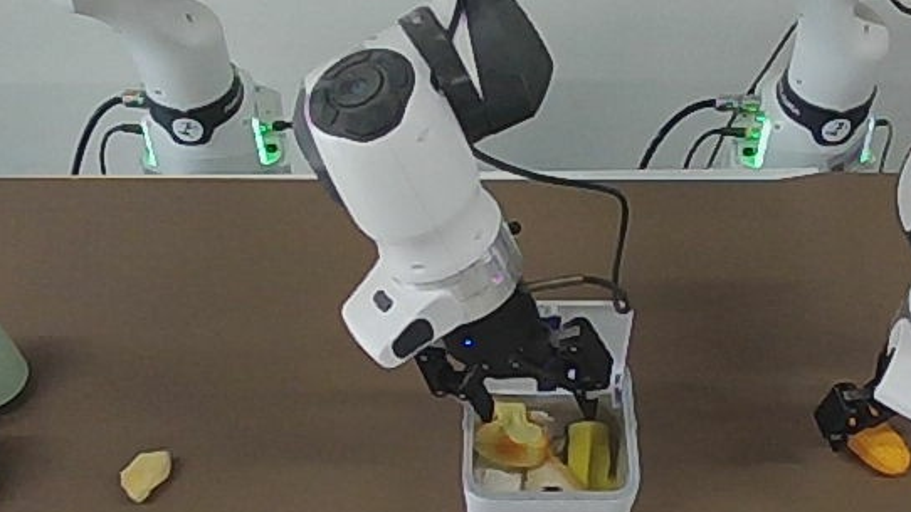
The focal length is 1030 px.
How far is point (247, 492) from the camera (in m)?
0.989
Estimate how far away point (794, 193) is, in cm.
124.1
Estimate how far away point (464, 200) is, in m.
0.649
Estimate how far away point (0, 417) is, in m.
1.020
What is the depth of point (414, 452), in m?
1.017
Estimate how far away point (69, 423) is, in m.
1.025
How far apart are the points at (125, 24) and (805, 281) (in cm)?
80.9
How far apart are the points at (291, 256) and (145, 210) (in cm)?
19.2
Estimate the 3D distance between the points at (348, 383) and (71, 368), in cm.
28.8
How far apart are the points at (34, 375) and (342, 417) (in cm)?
31.8
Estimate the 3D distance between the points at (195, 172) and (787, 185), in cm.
75.1
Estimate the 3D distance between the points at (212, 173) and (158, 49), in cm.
19.2
